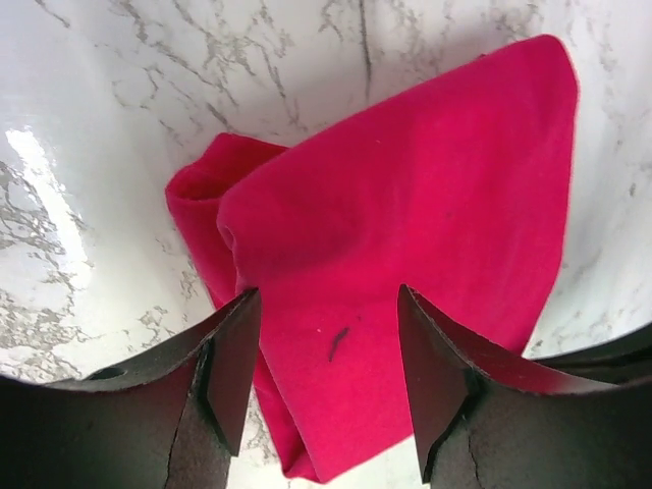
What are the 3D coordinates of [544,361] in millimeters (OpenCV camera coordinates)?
(144, 78, 267)

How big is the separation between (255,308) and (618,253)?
354 mm

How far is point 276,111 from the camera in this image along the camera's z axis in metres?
0.170

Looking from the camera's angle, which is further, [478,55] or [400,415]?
[400,415]

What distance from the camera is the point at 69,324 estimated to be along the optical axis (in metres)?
0.170

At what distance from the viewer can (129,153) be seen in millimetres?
152

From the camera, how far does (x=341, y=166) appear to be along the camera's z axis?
0.468ft

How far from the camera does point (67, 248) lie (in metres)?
0.157

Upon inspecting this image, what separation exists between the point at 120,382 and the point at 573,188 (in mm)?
306

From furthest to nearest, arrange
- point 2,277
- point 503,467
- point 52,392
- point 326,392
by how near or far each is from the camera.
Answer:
point 326,392, point 2,277, point 503,467, point 52,392

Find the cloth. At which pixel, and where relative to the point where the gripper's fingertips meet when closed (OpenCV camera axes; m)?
[408, 203], offset (0.033, -0.036, 0.013)

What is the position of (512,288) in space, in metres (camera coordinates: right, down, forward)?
(0.100, 0.024, 0.219)

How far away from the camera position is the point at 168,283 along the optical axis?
0.597 ft

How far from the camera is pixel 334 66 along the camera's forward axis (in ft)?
0.565

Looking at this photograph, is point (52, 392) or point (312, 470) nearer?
point (52, 392)

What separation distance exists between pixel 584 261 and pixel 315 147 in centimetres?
29.2

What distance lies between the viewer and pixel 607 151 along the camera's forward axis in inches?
11.04

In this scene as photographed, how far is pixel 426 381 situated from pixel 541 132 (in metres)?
0.135
